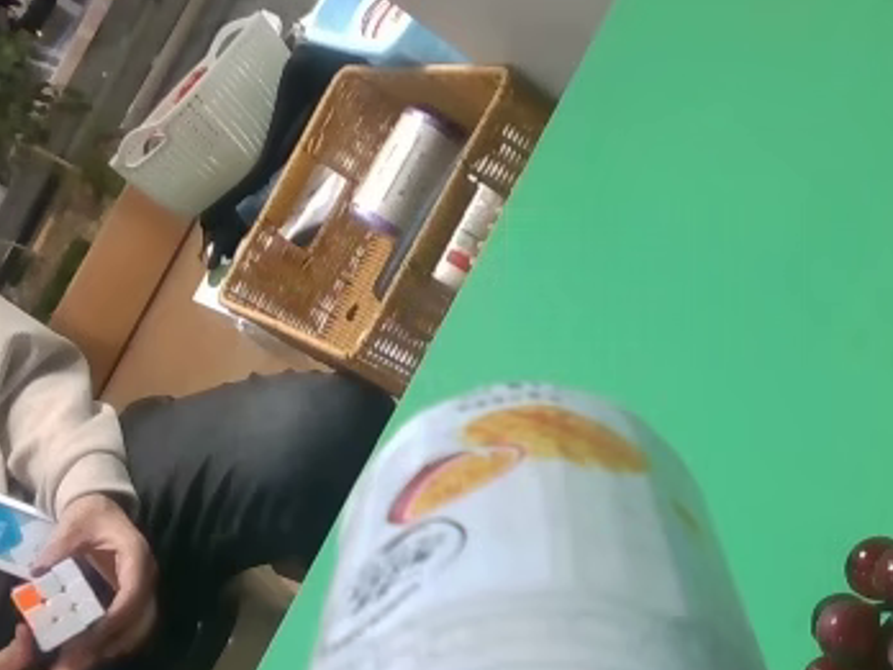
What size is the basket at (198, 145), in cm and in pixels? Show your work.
Actual size ≈ 19.2 cm
Edges: (148, 196), (284, 45)
Size in pixels = √((284 - 148)² + (196 - 45)²) = 203 px
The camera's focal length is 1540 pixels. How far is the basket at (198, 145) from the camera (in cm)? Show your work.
Distance = focal length × actual size / size in pixels = 1540 × 19.2 / 203 = 145.7 cm
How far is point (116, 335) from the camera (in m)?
3.30
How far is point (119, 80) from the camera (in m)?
3.51
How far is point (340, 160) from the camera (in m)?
1.34
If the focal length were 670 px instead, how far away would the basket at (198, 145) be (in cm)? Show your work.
Distance = focal length × actual size / size in pixels = 670 × 19.2 / 203 = 63.4 cm
